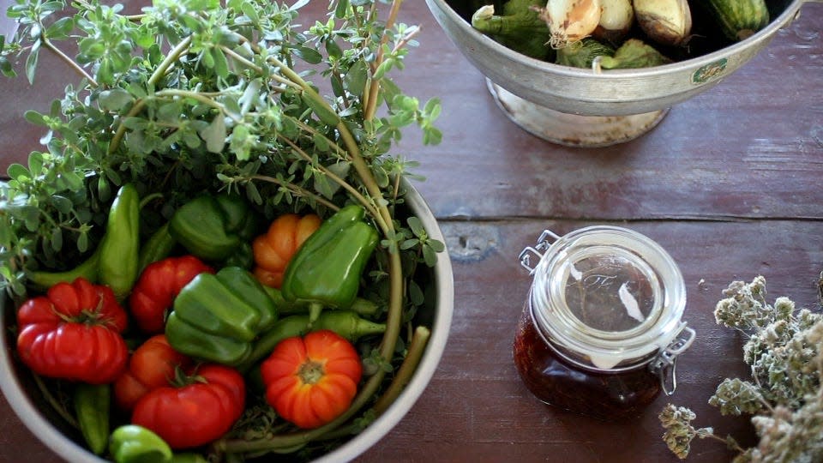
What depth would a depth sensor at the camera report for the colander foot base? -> 98.2 centimeters.
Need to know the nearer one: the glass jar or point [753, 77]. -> The glass jar.
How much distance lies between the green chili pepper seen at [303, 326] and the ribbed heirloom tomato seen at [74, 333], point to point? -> 14.5 centimeters.
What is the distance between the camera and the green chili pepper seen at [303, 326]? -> 81.5 centimeters.
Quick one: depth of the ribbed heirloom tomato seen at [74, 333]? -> 76.0 centimeters.
